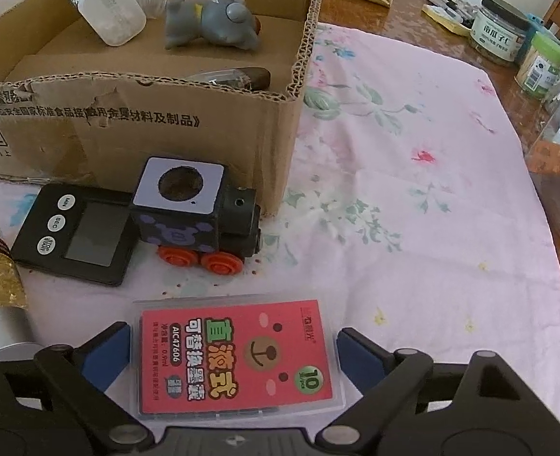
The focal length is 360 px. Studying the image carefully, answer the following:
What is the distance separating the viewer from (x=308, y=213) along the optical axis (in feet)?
0.631

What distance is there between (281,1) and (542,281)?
0.318 metres

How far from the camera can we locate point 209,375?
0.134 m

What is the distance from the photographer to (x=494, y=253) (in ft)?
0.641

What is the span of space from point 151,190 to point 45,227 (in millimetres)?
79

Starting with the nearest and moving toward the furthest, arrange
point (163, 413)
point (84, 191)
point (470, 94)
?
point (163, 413)
point (84, 191)
point (470, 94)

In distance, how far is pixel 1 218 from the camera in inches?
6.56

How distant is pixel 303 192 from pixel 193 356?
4.18 inches

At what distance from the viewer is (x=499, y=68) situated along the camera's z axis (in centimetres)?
36.5

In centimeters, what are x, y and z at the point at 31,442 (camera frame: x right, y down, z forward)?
(-4.1, 3.6, 4.2)

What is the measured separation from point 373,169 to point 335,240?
62 mm

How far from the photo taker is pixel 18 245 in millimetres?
151

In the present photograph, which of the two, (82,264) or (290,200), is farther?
(290,200)

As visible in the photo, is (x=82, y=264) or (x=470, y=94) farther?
(x=470, y=94)

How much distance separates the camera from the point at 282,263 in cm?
17.4

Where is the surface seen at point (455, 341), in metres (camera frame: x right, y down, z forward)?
(0.091, 0.056, 0.162)

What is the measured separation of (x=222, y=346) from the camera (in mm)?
141

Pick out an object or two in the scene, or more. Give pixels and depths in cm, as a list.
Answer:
- black timer (78, 237): 15.9 cm
- pink ink-cartridge case (237, 359): 13.9 cm
